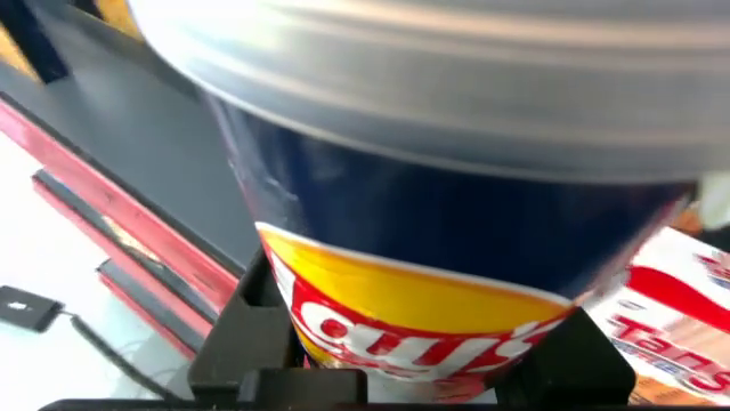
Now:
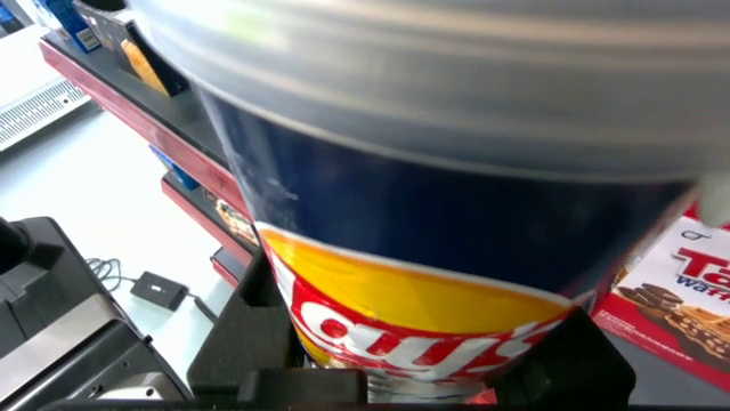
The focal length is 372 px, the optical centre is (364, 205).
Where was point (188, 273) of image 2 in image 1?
[62, 287]
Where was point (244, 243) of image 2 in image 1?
[137, 256]
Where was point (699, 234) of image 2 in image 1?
[636, 304]
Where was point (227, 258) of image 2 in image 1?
[115, 270]
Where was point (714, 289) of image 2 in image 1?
[641, 353]
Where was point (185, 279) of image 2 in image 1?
[57, 294]
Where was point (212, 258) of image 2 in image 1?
[98, 270]
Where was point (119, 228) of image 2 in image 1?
out of view
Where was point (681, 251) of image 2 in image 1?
[617, 317]
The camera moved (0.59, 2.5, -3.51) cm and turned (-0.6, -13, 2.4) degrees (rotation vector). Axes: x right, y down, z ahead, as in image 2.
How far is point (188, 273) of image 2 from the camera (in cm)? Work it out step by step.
Match in image 1: (62, 287)
Lens distortion: small
Corrected for the turn = (62, 287) rotated by (0.6, 13, -2.4) degrees = (185, 281)
Disparity in y = 281 - 273 = 8 px, too small to triangulate
Depth ≈ 146.1 cm
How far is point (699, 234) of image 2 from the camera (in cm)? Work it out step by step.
Match in image 1: (636, 304)
Lens distortion: small
Corrected for the turn = (636, 304) rotated by (0.6, 13, -2.4) degrees = (799, 306)
Disparity in x = 799 - 699 = 100 px
Pixels from centre = 799 - 364 = 435 px
Depth = (focal length · move right - pixels from centre · move ahead) / disparity = (372 · 0.59 - 435 · (-3.51)) / 100 = (219.48 - (-1526.85)) / 100 = 1746.33 / 100 = 17.5 cm
